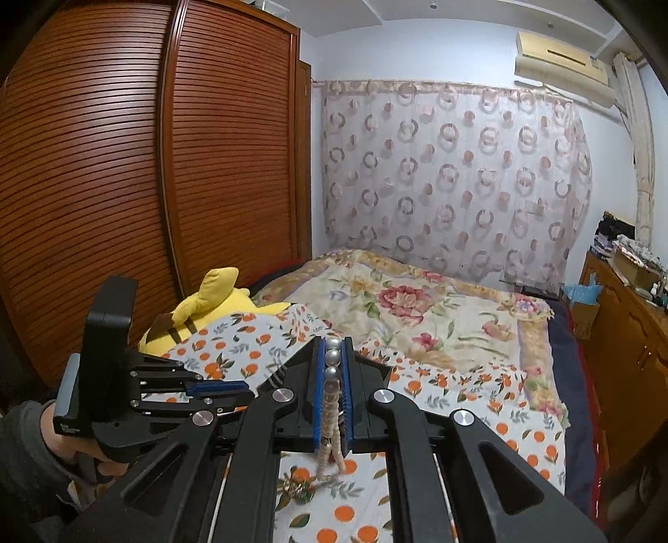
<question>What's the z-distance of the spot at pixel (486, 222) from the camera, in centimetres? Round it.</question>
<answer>169cm</answer>
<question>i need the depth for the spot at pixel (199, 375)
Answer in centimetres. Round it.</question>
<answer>20cm</answer>
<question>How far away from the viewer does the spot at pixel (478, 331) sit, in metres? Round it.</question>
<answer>0.92m</answer>
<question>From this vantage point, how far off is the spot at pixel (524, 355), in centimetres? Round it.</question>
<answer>74cm</answer>
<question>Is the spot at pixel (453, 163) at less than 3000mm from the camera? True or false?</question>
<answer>True</answer>
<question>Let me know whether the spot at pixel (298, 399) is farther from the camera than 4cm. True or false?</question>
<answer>True</answer>
